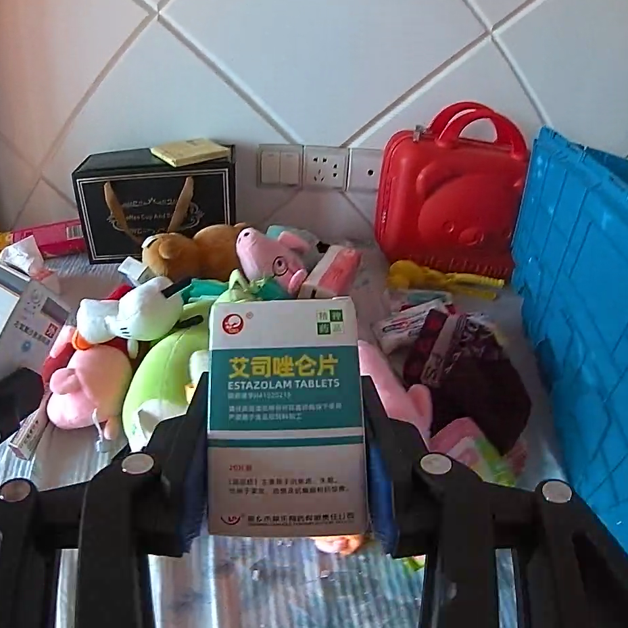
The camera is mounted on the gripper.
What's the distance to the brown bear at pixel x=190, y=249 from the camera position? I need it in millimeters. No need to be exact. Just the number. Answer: 575
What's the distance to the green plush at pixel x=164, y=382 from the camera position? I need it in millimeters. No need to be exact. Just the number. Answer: 351
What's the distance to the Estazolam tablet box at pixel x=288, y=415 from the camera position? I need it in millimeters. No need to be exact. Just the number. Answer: 92
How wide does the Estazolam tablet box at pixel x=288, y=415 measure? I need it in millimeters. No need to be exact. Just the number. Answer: 36
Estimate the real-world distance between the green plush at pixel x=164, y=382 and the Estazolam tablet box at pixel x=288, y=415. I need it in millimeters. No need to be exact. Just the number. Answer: 286
